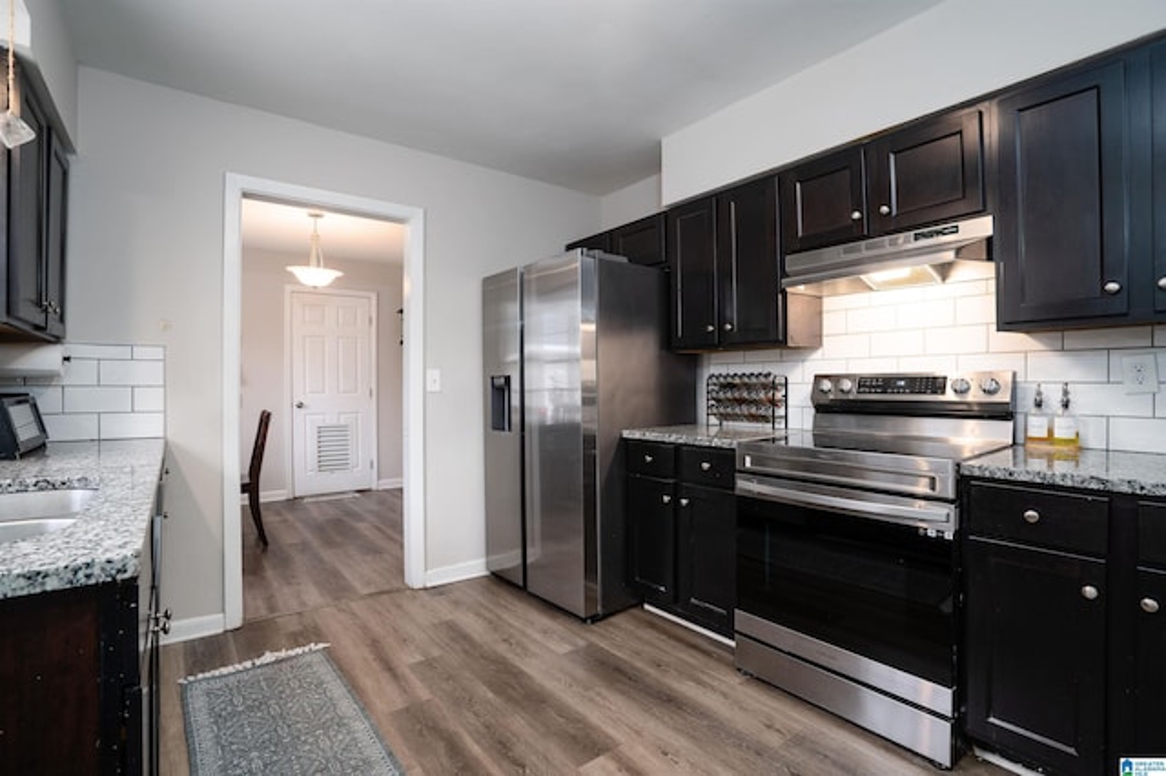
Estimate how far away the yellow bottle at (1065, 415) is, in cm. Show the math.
Endpoints: (1066, 383), (1066, 446)
Actual size ≈ 21.4 cm
Apparent size = 446 - 383 = 63 px
Focal length ≈ 580 px
Depth = focal length * actual size / apparent size = 580 * 21.4 / 63 = 197.0 cm
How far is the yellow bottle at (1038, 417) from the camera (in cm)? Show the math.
Endpoints: (1038, 383), (1038, 442)
Actual size ≈ 20.9 cm
Apparent size = 442 - 383 = 59 px
Depth = focal length * actual size / apparent size = 580 * 20.9 / 59 = 205.5 cm
